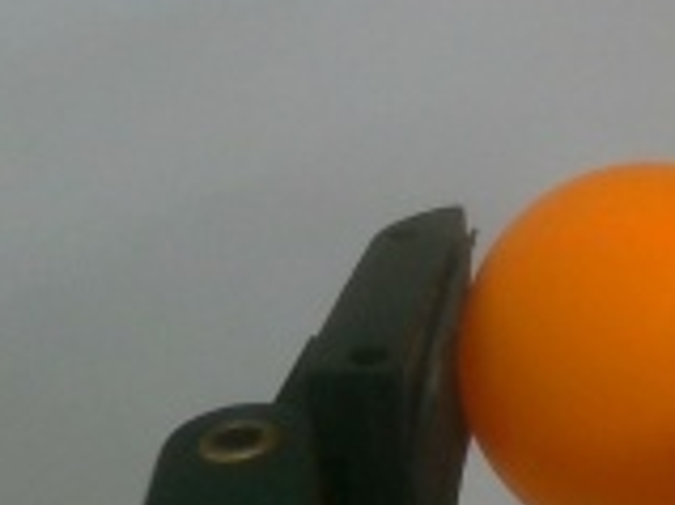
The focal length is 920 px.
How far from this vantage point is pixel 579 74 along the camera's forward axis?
254 millimetres

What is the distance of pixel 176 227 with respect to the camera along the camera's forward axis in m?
0.215

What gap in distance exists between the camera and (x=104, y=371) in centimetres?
19.7

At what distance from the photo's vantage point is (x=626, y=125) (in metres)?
0.246

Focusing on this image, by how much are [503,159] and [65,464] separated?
0.397ft

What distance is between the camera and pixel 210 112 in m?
0.233

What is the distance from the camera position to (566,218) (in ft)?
0.244

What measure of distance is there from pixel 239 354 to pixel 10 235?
5.4 centimetres

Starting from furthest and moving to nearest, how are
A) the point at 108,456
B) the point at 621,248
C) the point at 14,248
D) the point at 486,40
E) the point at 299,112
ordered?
the point at 486,40 > the point at 299,112 > the point at 14,248 > the point at 108,456 > the point at 621,248

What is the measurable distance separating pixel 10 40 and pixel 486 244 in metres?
0.122

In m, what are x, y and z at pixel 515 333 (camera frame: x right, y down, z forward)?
(0.015, 0.007, 0.076)

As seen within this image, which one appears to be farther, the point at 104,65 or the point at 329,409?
the point at 104,65

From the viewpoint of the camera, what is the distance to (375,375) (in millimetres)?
72

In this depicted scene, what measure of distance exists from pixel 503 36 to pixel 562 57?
1.8 centimetres

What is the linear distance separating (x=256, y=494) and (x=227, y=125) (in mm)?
174

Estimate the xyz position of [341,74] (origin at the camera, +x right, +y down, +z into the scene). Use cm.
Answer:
(0.2, -4.6, 24.3)

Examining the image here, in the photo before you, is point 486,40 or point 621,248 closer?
point 621,248

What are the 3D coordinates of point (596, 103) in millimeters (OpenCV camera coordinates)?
(72, -42, 249)

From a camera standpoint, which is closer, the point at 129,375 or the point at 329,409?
the point at 329,409

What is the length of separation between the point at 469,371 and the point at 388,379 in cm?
1.6

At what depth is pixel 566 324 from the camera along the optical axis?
0.069m

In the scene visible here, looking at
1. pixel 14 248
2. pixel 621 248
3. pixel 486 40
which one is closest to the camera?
pixel 621 248

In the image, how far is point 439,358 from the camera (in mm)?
83
